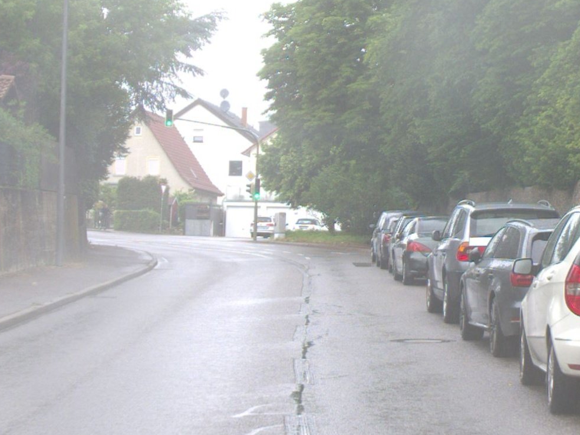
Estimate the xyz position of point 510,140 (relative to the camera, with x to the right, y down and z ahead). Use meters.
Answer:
(6.62, -2.29, 60.46)

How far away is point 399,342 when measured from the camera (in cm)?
2309

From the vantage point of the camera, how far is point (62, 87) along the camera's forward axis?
50.3m

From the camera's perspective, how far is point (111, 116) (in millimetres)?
52378

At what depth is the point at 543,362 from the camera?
17.5 meters

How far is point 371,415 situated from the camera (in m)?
14.9

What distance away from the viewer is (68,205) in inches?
1883

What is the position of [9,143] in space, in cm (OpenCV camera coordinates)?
(-541, -142, 3901)

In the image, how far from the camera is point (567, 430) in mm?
14406

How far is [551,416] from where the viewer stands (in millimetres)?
14875

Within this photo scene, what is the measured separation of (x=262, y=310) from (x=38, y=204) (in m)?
14.0

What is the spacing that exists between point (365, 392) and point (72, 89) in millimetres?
34957

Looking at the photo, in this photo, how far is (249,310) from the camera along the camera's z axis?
29.5 m

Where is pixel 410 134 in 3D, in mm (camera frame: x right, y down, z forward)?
(4450, -3049, 74536)
